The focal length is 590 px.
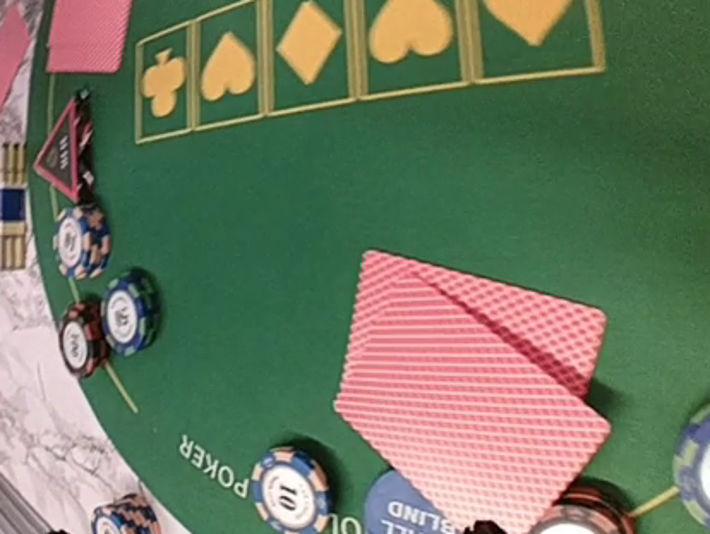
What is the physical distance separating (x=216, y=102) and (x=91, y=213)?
0.106 m

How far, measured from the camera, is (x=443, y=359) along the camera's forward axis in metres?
0.199

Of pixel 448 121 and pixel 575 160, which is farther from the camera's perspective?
pixel 448 121

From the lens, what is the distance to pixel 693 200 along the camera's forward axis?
15.4 centimetres

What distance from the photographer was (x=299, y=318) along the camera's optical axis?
0.771 feet

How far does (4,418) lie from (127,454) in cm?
18.9

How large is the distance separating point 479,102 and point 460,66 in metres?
0.015

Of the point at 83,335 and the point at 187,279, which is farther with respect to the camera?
the point at 83,335

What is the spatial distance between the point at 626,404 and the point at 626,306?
1.18 inches

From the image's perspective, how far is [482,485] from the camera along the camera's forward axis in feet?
0.619

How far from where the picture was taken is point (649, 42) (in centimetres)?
15.6

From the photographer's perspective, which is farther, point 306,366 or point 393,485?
point 306,366

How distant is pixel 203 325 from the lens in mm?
265

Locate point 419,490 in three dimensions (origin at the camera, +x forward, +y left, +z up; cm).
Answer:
(20.3, -2.5, -8.0)

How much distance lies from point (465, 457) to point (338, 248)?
8.9 cm

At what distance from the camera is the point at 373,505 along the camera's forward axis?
0.707 ft

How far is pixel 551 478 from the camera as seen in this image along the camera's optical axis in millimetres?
174

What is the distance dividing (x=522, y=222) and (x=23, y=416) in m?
0.389

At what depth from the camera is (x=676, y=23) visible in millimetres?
151

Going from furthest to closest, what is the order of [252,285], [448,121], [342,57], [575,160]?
[252,285] → [342,57] → [448,121] → [575,160]

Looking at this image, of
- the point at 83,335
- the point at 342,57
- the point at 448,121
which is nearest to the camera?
the point at 448,121

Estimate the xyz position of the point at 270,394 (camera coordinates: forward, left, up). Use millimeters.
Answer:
(246, 36, -54)

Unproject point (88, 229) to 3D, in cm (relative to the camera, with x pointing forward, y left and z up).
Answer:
(29.5, 14.3, 2.1)
